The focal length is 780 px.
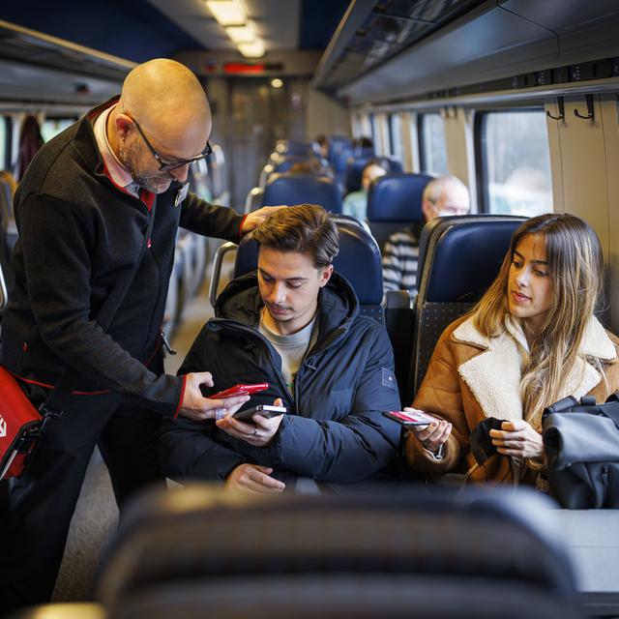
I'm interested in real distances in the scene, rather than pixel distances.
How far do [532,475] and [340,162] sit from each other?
1103cm

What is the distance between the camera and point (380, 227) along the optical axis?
6137mm

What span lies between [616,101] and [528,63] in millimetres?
928

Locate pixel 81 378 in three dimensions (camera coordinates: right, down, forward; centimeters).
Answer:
(-67, 20, 229)

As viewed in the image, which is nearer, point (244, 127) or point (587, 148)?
point (587, 148)

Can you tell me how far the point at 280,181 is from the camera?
5602 mm

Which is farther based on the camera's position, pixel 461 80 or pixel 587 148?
pixel 461 80

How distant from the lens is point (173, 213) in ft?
7.94

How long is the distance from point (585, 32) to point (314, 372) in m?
1.89

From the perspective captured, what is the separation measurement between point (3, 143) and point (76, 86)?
1.31m

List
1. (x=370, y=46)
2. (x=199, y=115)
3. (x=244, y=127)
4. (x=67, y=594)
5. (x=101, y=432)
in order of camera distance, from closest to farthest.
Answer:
(x=199, y=115) → (x=101, y=432) → (x=67, y=594) → (x=370, y=46) → (x=244, y=127)

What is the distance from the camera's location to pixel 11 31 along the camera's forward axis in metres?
4.81

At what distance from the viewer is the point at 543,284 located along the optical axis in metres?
2.43

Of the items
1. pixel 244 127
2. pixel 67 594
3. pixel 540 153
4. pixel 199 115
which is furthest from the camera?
pixel 244 127

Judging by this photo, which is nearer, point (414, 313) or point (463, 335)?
point (463, 335)

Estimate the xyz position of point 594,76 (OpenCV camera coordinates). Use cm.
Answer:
(115, -94, 314)

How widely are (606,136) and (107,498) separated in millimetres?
2862

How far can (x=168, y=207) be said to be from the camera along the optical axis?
2396mm

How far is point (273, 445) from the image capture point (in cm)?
217

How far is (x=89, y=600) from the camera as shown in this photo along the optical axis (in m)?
2.99

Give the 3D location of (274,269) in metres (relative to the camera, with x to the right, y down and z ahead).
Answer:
(-0.11, -0.12, 2.35)

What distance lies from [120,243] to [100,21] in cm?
830

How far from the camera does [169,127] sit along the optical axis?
1.94m
